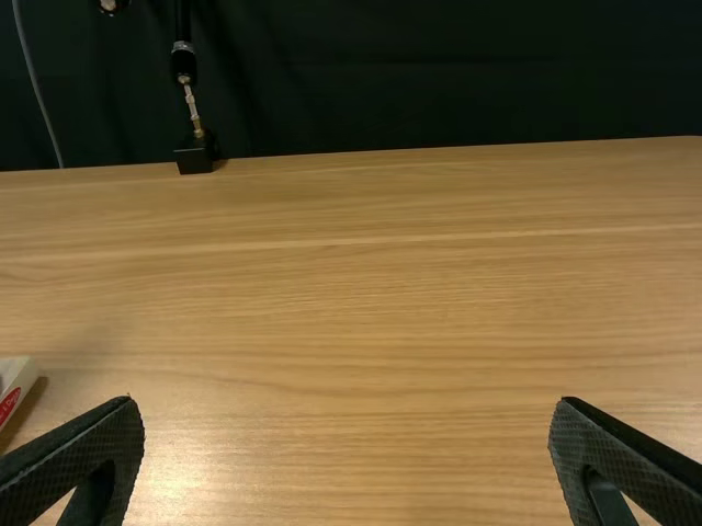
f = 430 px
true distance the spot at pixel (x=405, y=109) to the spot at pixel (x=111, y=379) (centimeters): 54.8
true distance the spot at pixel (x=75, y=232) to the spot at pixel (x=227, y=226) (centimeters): 17.6
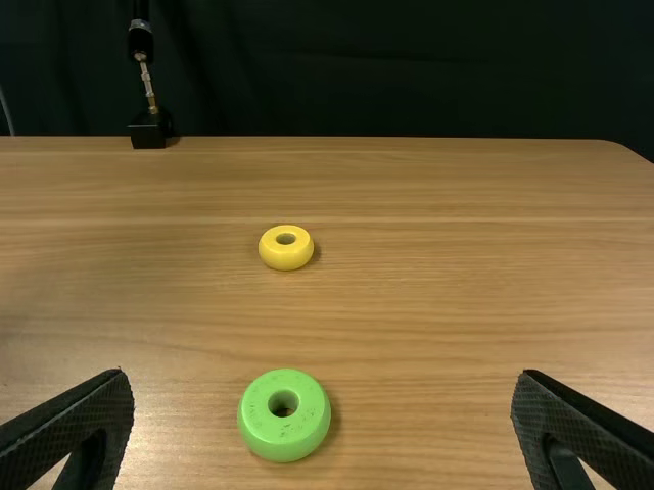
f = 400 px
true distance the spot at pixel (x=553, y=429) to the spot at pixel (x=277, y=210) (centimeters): 37.2
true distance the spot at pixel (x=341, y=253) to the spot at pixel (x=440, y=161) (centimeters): 24.8
